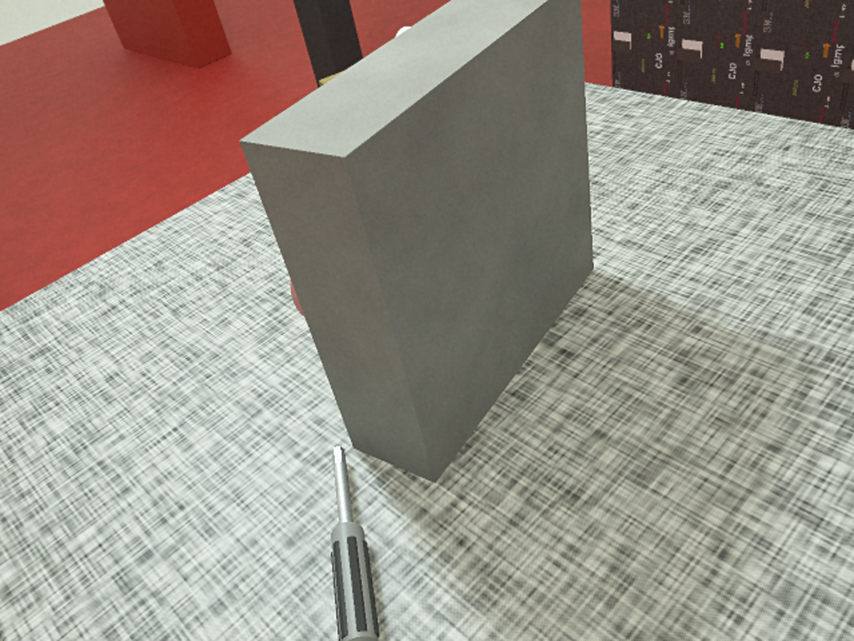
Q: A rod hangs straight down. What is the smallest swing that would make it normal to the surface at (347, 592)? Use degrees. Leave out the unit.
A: 8
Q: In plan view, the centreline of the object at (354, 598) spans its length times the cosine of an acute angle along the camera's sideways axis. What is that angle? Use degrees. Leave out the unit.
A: 80
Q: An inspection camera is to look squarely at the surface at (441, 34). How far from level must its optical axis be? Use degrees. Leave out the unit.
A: 90
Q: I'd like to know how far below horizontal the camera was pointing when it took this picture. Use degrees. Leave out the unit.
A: 38
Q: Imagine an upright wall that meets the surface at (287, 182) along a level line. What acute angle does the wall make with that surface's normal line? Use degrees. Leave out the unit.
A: 90
